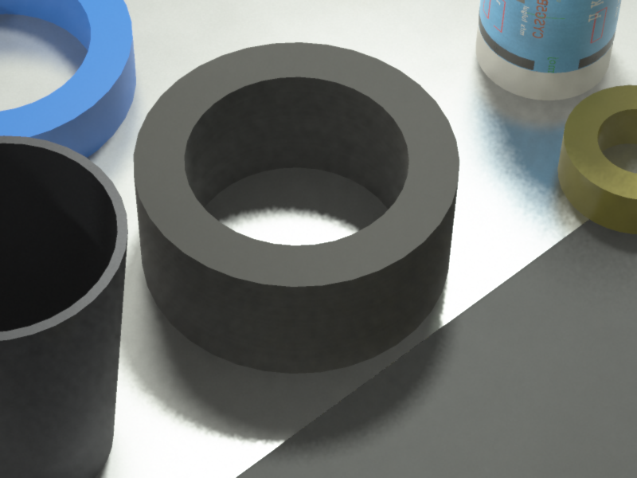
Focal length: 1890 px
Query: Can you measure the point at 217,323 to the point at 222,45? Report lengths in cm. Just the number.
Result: 15.1
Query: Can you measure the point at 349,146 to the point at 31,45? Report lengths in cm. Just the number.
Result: 14.1
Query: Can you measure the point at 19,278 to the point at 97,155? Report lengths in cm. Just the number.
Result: 10.8
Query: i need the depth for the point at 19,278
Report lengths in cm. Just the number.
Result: 60.3
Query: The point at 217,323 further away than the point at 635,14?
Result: no
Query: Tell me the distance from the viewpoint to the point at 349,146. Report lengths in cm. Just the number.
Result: 68.2
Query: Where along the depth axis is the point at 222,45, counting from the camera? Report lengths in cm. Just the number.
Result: 73.9
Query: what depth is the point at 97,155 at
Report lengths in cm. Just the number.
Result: 70.2
